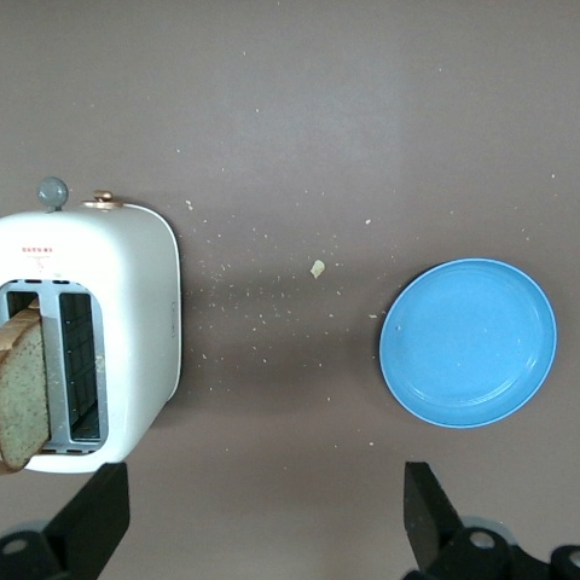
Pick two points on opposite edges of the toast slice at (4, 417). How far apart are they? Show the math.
Real size ≈ 10.4 cm
Edges: (0, 328), (8, 473)
Size in pixels = √((8 − 0)² + (473 − 328)²) = 145 px
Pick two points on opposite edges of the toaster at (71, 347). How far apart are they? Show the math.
Real size ≈ 22.1 cm
Edges: (71, 208), (71, 471)
Size in pixels = 471 − 208 = 263 px
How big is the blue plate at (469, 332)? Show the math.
Real size ≈ 19.7 cm
Edges: (380, 343), (555, 343)
Size in pixels = 555 − 380 = 175 px
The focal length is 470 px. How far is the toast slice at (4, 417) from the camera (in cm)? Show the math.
Depth = focal length × real size ÷ size in pixels = 470 × 10.4 ÷ 145 = 33.7 cm
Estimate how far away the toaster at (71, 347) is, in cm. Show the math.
Depth = focal length × real size ÷ size in pixels = 470 × 22.1 ÷ 263 = 39.5 cm
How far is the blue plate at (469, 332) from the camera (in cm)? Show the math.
Depth = focal length × real size ÷ size in pixels = 470 × 19.7 ÷ 175 = 52.9 cm
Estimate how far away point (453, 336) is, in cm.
53.7
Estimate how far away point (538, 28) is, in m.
0.47
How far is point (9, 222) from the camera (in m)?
0.36
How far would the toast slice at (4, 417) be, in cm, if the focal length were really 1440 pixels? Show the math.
Depth = focal length × real size ÷ size in pixels = 1440 × 10.4 ÷ 145 = 103.3 cm
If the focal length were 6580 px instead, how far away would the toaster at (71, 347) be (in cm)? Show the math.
Depth = focal length × real size ÷ size in pixels = 6580 × 22.1 ÷ 263 = 552.9 cm
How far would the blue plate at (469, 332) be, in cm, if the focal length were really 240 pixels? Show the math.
Depth = focal length × real size ÷ size in pixels = 240 × 19.7 ÷ 175 = 27.0 cm
